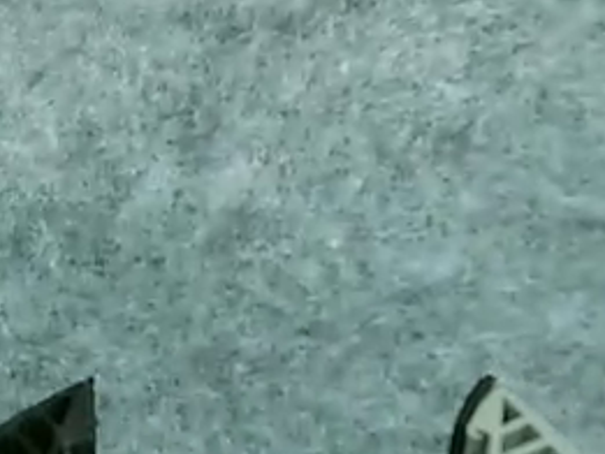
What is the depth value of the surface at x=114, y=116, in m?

0.150 m.

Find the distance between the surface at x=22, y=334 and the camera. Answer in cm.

14.8 cm.

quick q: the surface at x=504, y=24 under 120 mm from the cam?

No.

